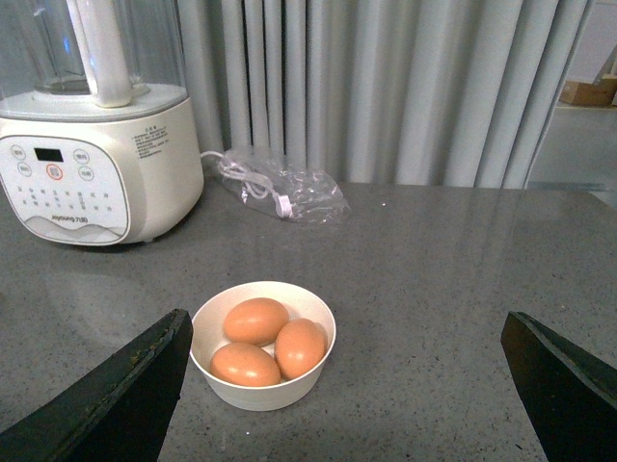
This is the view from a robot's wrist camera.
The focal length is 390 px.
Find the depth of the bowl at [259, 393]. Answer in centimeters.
From where the picture was taken, the bowl at [259, 393] is about 27.1 centimeters away.
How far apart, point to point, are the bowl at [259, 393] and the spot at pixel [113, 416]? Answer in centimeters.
The direct distance between the bowl at [259, 393] and the spot at pixel [113, 416] works out to 21.7 centimeters.
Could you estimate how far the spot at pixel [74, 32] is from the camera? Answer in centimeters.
The z-distance from the camera to the spot at pixel [74, 32] is 39.0 centimeters.
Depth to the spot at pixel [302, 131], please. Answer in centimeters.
The camera sees the spot at pixel [302, 131] at a depth of 67.0 centimeters.
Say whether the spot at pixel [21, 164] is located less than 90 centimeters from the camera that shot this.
Yes.
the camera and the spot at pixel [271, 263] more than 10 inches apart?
Yes.
